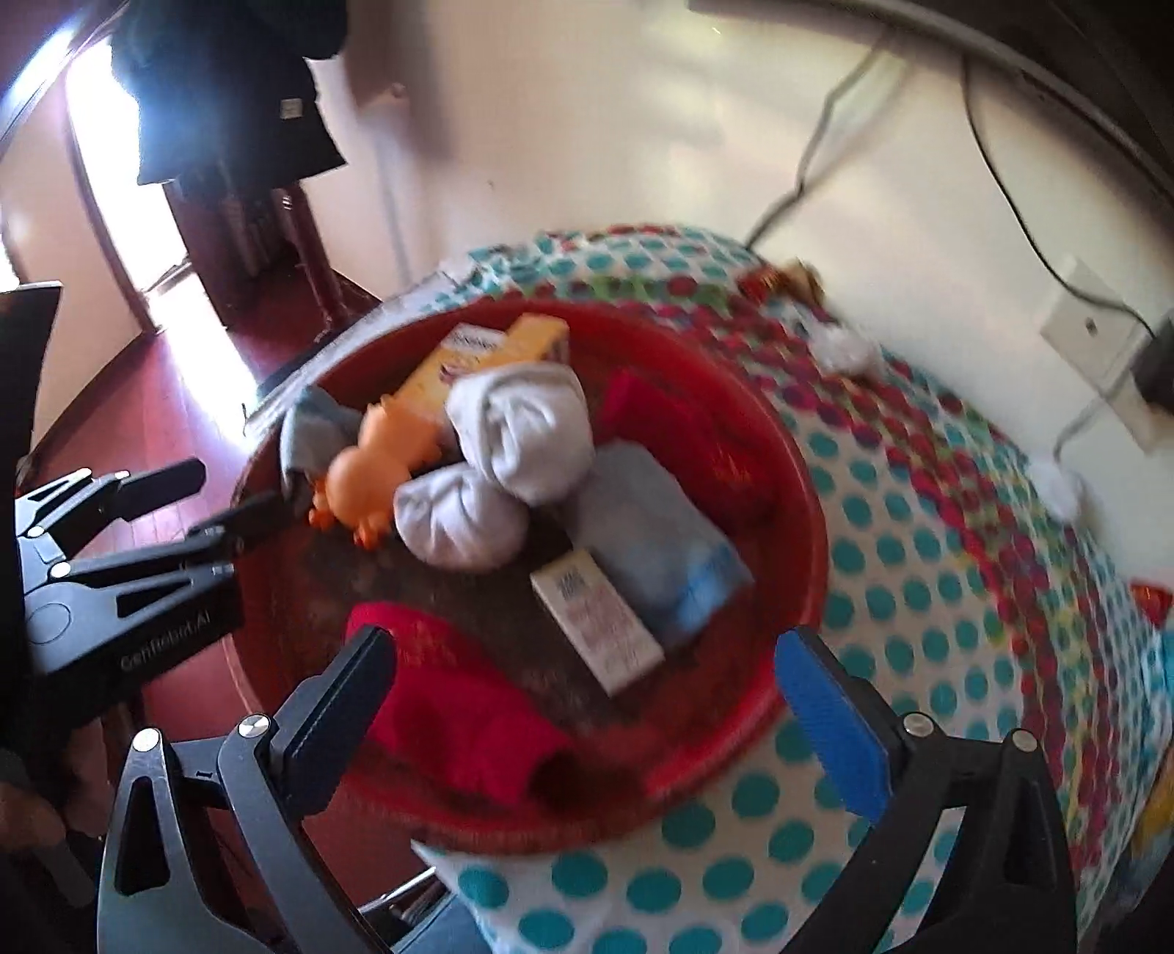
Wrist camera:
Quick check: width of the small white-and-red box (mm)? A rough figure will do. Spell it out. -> twenty-nine millimetres
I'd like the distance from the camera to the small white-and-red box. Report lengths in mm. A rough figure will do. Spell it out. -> one hundred eighty-eight millimetres
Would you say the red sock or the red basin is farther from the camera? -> the red basin
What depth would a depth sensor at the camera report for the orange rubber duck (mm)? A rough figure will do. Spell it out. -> two hundred fifteen millimetres
